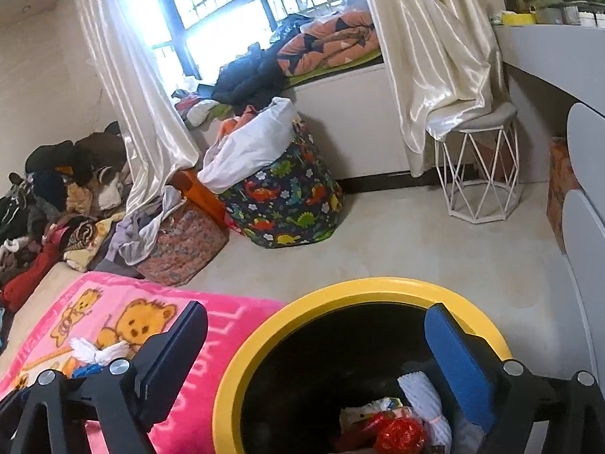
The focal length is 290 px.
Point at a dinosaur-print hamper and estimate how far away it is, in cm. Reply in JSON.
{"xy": [290, 201], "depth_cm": 121.0}
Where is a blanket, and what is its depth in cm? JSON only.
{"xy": [346, 38], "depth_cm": 110.4}
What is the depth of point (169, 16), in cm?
187.1
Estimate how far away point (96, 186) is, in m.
1.412
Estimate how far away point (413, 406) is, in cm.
33.8
